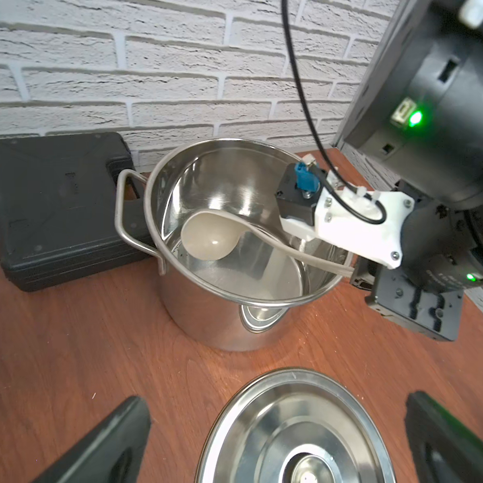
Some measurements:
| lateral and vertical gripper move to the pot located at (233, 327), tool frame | 54 millimeters left and 137 millimeters down |
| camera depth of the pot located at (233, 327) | 324 millimeters |
